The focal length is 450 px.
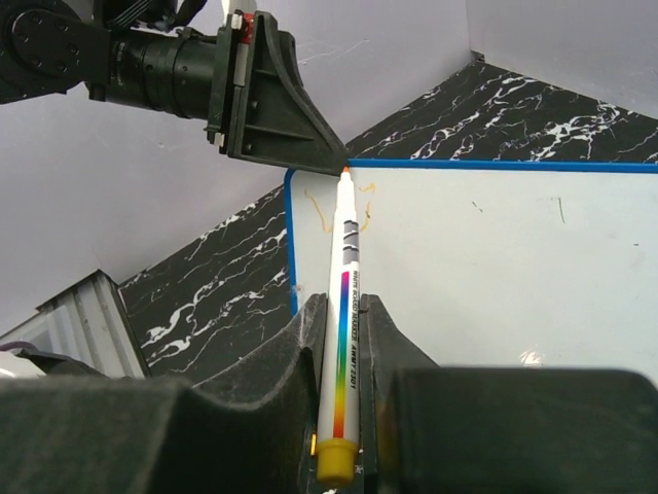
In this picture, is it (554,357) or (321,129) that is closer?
(554,357)

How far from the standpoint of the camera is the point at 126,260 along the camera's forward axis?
0.68 m

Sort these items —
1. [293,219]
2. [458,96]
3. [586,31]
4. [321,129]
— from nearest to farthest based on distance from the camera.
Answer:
[321,129]
[293,219]
[586,31]
[458,96]

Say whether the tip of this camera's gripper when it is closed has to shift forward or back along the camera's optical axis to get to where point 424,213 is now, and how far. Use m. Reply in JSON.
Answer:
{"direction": "forward", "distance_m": 0.174}

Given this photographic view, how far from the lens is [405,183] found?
0.33m

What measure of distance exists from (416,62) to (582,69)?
26.9 centimetres

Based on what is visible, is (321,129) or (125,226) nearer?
(321,129)

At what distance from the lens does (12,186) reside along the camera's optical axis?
22.05 inches

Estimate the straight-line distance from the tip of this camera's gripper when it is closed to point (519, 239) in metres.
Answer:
0.20

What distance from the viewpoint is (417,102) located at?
743 mm

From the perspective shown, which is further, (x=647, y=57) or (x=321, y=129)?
(x=647, y=57)

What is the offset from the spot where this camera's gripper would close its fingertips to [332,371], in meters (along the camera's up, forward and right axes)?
(-0.010, -0.044, -0.004)

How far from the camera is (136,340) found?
0.57 metres

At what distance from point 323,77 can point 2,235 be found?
1.571 feet

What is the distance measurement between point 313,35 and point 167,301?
0.42m

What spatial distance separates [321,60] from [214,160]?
0.22 meters

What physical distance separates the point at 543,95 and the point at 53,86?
639mm

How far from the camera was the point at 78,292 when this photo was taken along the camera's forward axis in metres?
0.66

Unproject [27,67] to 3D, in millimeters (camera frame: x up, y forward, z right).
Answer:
(106, 278, -177)

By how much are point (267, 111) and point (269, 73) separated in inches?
1.03

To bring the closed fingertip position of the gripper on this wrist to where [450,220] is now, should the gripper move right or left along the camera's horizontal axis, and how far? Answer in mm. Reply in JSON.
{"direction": "right", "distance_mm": 83}

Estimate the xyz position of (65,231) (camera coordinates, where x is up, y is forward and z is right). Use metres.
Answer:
(0.021, 0.618, -0.347)

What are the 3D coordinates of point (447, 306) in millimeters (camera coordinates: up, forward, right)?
(-43, 319, 87)

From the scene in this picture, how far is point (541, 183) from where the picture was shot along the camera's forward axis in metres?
0.29

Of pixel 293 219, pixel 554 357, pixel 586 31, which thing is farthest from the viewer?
pixel 586 31

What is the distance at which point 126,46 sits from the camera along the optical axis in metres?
0.32

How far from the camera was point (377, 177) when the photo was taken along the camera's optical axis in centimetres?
33.4
